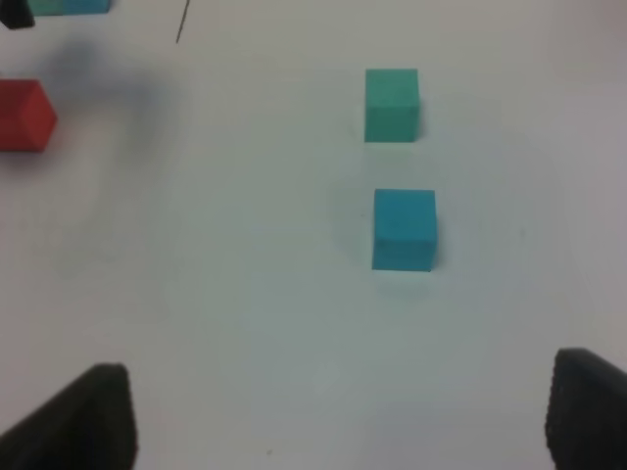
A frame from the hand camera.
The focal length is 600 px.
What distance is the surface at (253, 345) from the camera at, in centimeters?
37.3
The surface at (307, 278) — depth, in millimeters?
401
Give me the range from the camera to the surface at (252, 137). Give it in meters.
0.481
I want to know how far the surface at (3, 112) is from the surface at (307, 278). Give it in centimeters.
26.6
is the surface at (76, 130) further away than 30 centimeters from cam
yes
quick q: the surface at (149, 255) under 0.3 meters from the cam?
no
